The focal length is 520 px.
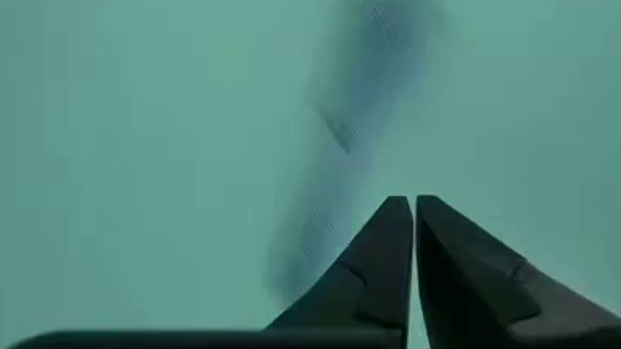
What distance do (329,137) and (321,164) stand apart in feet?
0.05

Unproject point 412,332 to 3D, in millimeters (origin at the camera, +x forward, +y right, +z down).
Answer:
(250, 50, 76)

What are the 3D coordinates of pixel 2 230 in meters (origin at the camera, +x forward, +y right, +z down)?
(0.353, -0.195, 0.035)

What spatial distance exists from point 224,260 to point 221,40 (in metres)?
0.12

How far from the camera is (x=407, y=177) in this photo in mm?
243

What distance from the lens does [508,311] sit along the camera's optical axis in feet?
0.20

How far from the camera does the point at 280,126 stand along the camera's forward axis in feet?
0.88

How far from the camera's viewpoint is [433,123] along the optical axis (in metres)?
0.23

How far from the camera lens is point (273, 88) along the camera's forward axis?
0.27 metres

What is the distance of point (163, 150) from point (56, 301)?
12.5 centimetres

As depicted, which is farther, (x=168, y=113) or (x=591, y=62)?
(x=168, y=113)

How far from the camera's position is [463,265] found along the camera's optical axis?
2.84 inches

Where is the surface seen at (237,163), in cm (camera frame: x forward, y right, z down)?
(28.0, -3.8, -0.7)

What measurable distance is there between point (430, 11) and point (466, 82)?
0.123 ft

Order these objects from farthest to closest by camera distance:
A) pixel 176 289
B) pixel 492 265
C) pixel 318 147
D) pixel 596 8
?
pixel 176 289, pixel 318 147, pixel 596 8, pixel 492 265

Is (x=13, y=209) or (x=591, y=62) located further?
(x=13, y=209)

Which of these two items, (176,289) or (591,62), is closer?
(591,62)

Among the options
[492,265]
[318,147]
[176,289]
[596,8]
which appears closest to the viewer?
[492,265]

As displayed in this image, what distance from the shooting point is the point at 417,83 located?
23.6cm

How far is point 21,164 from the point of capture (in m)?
0.34

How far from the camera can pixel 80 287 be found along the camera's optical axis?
0.33 meters

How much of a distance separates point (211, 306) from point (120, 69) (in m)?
0.14

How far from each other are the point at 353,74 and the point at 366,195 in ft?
0.20
